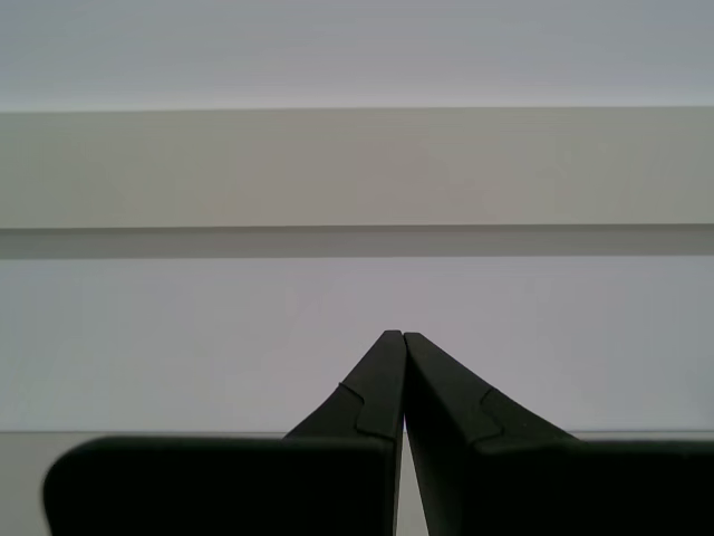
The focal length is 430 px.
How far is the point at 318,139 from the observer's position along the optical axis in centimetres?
43.1

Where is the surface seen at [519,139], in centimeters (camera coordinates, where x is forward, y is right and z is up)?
(42.8, 15.5, 13.0)

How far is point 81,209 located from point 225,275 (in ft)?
0.533

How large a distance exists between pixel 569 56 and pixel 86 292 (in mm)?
587

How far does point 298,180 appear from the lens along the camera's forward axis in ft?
1.449

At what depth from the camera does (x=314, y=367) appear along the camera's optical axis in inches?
20.70

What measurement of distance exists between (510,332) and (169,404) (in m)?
0.432

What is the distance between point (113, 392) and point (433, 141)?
49.1cm

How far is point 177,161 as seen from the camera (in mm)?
439

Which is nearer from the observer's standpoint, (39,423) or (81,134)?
(81,134)

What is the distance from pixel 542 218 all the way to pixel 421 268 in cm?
13.9

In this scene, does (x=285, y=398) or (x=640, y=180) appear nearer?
(x=640, y=180)

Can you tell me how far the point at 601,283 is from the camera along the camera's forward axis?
493 millimetres

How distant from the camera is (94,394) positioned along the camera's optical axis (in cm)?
54.2

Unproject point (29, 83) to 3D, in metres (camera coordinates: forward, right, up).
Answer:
(0.434, -0.339, 0.190)

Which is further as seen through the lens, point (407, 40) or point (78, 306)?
point (78, 306)

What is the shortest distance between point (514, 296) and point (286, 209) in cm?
27.6

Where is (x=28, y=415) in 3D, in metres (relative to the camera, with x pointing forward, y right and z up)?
(0.552, -0.433, -0.188)

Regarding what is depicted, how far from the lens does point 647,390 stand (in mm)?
525

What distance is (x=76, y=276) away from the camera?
504 millimetres

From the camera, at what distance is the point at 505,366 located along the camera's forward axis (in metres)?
0.521
